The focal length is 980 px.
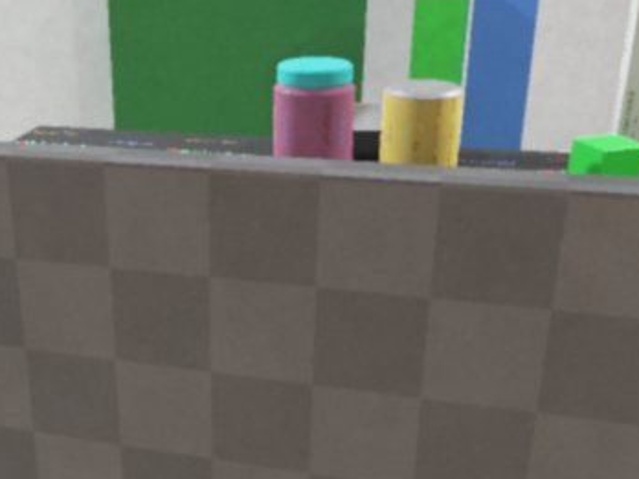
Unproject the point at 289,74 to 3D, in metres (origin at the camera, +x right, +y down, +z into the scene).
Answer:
(-0.027, -0.138, 0.848)

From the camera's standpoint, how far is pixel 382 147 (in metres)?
1.000

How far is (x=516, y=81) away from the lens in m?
2.656

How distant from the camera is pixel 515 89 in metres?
2.663

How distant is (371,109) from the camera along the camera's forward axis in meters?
1.217

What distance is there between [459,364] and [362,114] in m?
0.870

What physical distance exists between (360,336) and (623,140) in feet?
2.444

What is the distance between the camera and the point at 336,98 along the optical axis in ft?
2.788

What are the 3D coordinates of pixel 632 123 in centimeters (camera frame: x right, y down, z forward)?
(32.5, -11.9, 111.7)

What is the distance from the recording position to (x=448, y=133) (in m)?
0.976

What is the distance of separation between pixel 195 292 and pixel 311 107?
486 millimetres

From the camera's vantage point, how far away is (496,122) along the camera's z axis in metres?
2.698

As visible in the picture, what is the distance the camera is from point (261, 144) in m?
1.215

